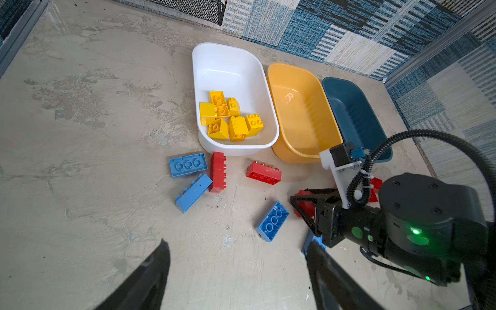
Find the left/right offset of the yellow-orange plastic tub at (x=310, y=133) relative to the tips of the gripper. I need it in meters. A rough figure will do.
0.19 to the right
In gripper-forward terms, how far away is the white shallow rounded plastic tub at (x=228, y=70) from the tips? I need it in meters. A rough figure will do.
0.42
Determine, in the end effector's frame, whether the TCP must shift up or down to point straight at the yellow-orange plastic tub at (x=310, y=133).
down
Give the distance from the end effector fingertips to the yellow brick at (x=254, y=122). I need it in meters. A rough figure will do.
0.29
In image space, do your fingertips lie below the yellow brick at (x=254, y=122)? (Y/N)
Y
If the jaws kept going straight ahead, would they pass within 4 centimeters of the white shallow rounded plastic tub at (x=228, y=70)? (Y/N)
N
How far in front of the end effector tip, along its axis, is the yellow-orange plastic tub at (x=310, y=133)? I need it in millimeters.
365
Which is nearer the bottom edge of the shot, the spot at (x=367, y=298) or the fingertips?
the spot at (x=367, y=298)
